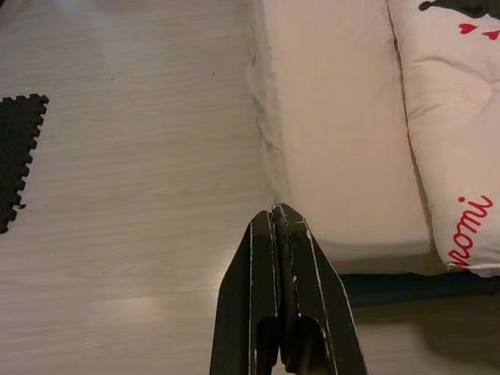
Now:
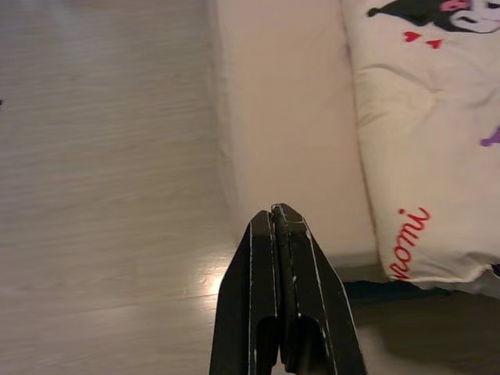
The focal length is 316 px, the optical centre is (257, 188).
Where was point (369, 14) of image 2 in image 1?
[420, 8]
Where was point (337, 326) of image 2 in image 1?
on the gripper
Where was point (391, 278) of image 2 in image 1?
[449, 266]
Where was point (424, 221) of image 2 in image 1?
[487, 208]
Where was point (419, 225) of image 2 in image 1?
[482, 212]
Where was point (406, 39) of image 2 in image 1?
[461, 31]
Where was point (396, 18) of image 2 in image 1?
[449, 10]
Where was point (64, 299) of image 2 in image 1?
[108, 286]
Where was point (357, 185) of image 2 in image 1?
[409, 176]
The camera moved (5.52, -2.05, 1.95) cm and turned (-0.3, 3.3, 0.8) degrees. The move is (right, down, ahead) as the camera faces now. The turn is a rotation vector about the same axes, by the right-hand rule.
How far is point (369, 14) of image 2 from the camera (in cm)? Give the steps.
In image 1: (420, 8)
Lens distortion: small
Corrected for the turn = (420, 8) rotated by (0.3, -3.3, -0.8) degrees = (396, 9)
Parallax in x = 396 − 369 = 27 px
Pixels from centre = 396 − 257 = 139 px
Depth = (focal length × move right − pixels from centre × move ahead) / parallax = (316 × 5.52 − 139 × 1.95) / 27 = (1744.32 − 271.05) / 27 = 1473.27 / 27 = 54.6 cm
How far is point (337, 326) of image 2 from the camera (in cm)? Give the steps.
In image 1: it moves with the camera, so can't triangulate
Depth by eye ≈ 6.4 cm
